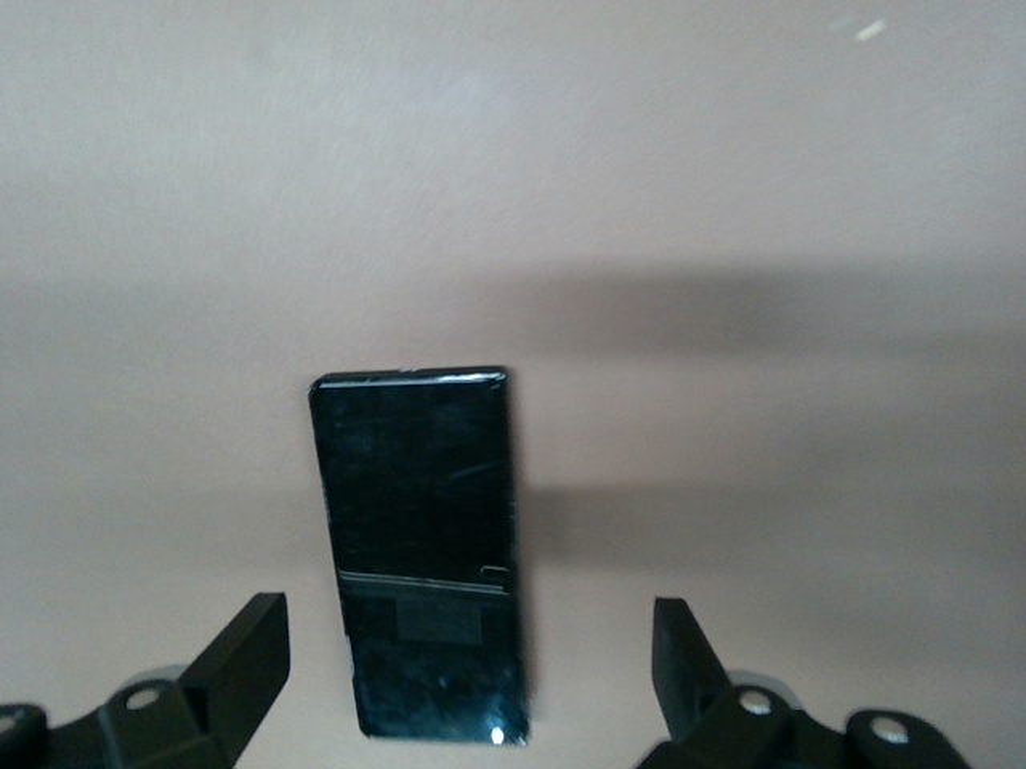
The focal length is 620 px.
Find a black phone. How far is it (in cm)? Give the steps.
Position in the image: (414, 455)
Edge pixels: (335, 564), (516, 554)
Size in the image = sqrt((516 - 335)^2 + (564 - 554)^2) = 181 px
True size: about 7.0 cm
Depth = focal length * true size / size in the image = 620 * 7.0 / 181 = 24.0 cm
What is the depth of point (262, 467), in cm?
24.0
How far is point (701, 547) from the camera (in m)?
0.23
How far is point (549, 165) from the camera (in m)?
0.20
